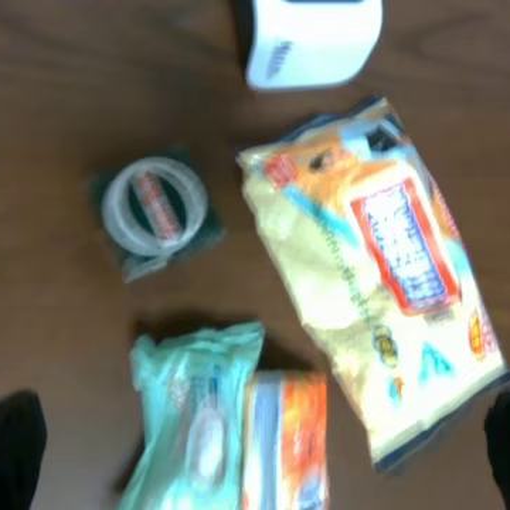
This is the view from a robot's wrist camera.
How far apart are the jaw tips and the packet near x=357, y=227, in inches? The gap is 8.5 inches.
